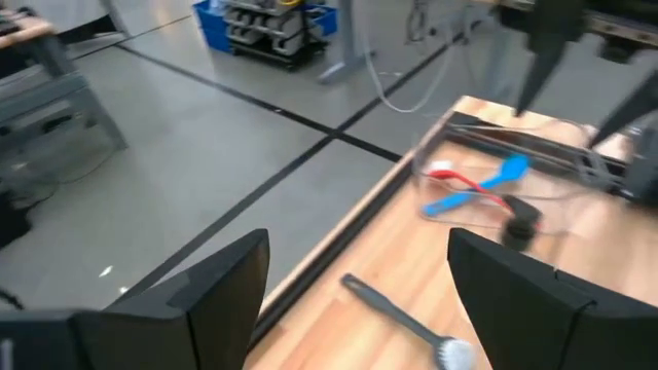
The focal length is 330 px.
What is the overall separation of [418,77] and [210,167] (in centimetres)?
171.2

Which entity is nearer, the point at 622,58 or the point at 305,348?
the point at 622,58

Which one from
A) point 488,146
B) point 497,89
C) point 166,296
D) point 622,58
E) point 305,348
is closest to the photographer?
point 166,296

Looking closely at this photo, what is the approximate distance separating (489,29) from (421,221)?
328.7cm

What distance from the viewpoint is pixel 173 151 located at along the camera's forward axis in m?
2.25

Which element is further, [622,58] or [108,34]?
[108,34]

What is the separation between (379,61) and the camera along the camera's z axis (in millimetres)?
2893

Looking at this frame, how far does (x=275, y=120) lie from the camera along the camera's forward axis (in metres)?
2.39

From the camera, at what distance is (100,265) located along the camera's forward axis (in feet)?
5.35

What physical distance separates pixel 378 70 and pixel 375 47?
45.6cm

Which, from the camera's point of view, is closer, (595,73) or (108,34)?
(595,73)

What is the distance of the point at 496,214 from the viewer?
541mm

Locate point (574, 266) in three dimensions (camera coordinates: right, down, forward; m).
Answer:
(0.341, 0.111, 0.463)

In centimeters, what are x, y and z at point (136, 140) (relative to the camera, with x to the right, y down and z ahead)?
(-142.1, -34.6, 240.3)

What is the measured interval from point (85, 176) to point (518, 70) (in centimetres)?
315.5

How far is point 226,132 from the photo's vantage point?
2351 mm

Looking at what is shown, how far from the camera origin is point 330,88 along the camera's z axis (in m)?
2.63

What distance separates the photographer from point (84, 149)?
2373 mm

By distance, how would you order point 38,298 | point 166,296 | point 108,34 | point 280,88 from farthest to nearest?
point 108,34 → point 280,88 → point 38,298 → point 166,296

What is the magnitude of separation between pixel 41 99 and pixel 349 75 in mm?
2069

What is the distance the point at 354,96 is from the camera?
251.8cm

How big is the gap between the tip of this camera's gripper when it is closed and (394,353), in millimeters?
357

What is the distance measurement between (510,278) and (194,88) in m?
3.19

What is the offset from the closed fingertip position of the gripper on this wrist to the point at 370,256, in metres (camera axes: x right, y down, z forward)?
(0.050, 0.086, 0.403)

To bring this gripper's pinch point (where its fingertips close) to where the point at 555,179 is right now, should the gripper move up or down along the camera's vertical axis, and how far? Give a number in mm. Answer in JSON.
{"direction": "up", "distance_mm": 34}

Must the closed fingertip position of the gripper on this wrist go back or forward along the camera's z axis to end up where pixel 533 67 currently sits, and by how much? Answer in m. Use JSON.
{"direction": "forward", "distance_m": 0.116}

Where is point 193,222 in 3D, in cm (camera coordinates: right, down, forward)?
(-73.6, 18.5, 177.1)
